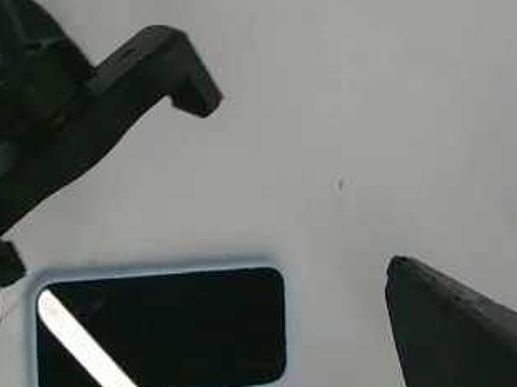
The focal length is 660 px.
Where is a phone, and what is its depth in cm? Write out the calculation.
Location: (164, 334)
Edges: (33, 345), (285, 330)
Size in the image = sqrt((285 - 33)**2 + (345 - 330)**2) = 252 px
Physical size ~ 14.6 cm
Distance = focal length * physical size / size in the image = 660 * 14.6 / 252 = 38.2 cm
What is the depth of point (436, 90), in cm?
43.5
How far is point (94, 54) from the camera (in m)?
0.36
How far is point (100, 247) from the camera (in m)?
0.36
